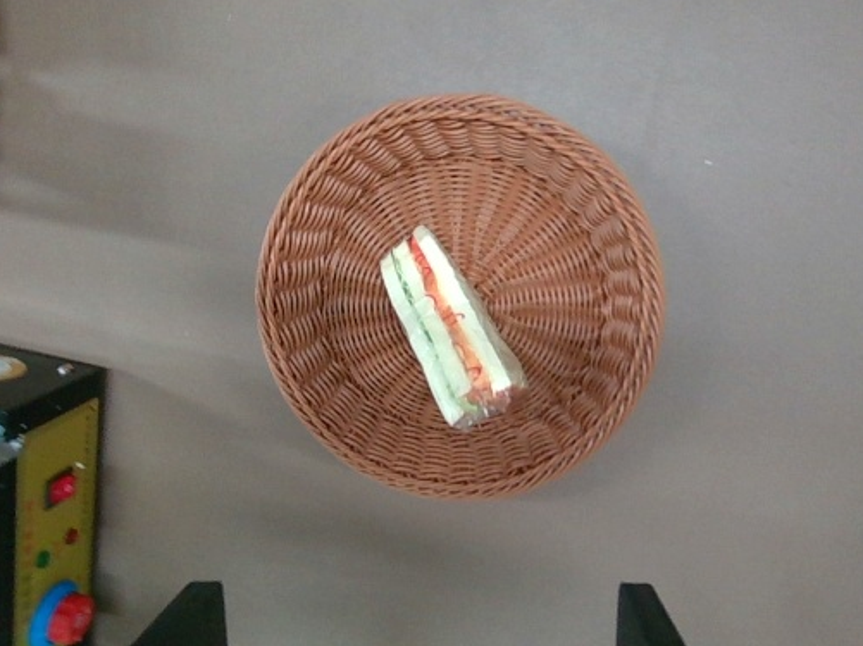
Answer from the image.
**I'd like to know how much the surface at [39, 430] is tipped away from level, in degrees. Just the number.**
89

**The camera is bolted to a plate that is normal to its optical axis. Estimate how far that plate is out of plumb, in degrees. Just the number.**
77

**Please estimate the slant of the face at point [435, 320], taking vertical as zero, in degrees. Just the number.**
48

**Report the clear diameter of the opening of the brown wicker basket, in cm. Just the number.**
27.3

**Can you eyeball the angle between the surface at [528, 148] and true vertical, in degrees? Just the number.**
25

